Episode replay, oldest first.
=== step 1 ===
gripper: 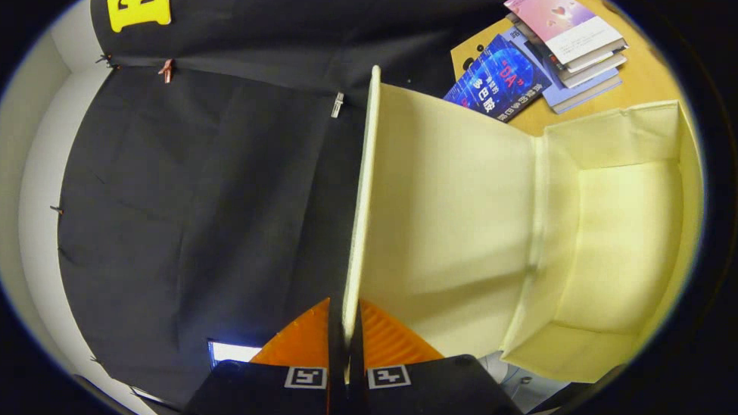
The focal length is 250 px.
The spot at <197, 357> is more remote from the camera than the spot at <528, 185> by 0.330 m.
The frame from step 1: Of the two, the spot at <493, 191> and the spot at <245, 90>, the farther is the spot at <245, 90>.
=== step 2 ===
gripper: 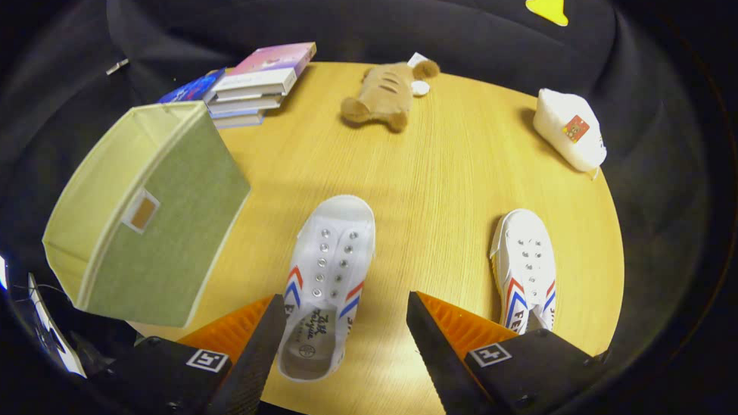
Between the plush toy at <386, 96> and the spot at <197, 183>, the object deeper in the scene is the plush toy at <386, 96>.
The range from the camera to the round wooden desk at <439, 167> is 0.372 m.
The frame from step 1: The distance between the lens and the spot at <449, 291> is 0.182 m.
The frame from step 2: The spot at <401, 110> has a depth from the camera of 0.388 m.
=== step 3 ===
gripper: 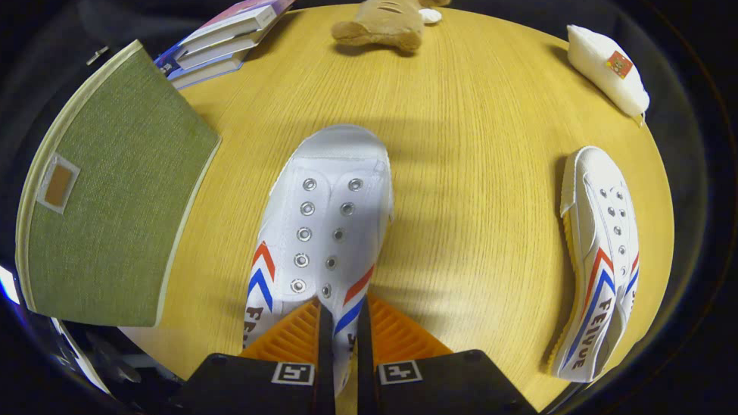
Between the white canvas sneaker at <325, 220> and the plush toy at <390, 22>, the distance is 0.303 m.
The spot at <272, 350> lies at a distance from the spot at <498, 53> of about 0.469 m.
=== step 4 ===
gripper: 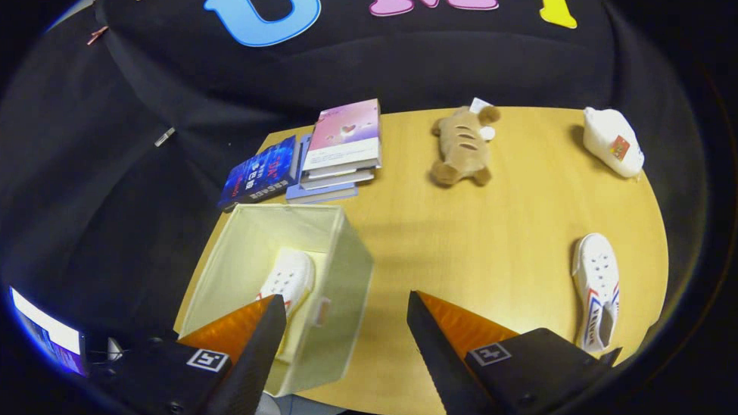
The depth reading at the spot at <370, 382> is 0.291 m.
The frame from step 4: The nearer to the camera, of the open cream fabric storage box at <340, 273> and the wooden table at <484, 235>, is the open cream fabric storage box.
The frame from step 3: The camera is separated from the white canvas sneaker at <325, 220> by 0.144 m.
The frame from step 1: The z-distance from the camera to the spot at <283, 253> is 0.737 m.
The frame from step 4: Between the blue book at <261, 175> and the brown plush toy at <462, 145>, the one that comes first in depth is the brown plush toy.
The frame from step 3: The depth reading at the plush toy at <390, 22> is 0.234 m.
